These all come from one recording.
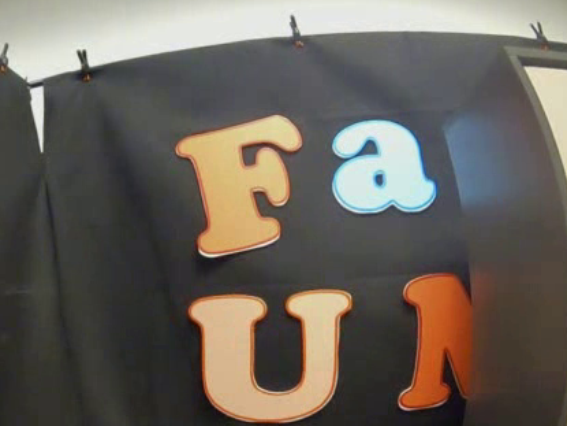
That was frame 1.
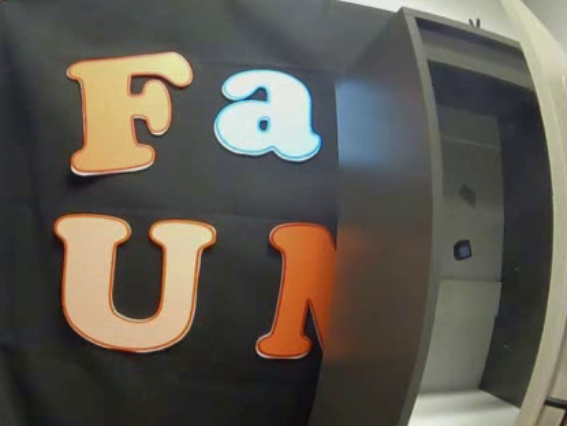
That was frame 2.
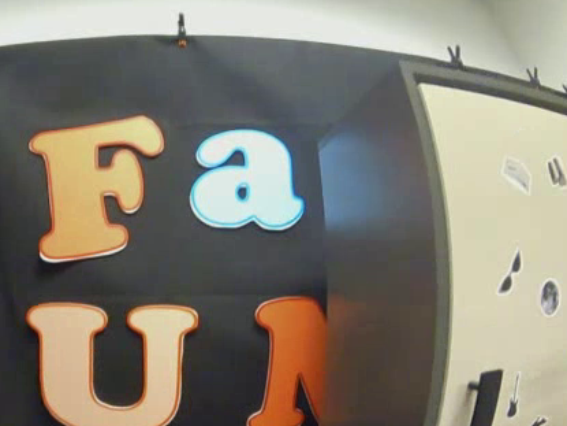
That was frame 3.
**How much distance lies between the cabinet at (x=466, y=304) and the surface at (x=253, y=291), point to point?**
Around 49.0 centimetres, point to point.

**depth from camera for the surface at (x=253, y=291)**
I'd estimate 83.9 centimetres.

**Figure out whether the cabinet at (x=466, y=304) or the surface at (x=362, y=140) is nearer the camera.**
Looks like the cabinet at (x=466, y=304).

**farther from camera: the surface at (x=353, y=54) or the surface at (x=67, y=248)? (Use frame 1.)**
the surface at (x=353, y=54)

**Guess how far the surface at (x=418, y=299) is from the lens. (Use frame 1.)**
Roughly 88.3 centimetres.

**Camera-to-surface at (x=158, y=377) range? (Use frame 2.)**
82.9 centimetres from the camera.

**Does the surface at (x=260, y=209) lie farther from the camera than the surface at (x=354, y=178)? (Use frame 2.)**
Yes.

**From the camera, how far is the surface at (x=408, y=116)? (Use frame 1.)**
101.3 centimetres.

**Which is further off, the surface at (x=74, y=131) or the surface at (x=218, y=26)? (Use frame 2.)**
The surface at (x=218, y=26), it's more distant.

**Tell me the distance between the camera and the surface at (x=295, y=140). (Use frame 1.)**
Looks like 98.4 centimetres.

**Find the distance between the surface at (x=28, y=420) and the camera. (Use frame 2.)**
I'd estimate 79.1 centimetres.

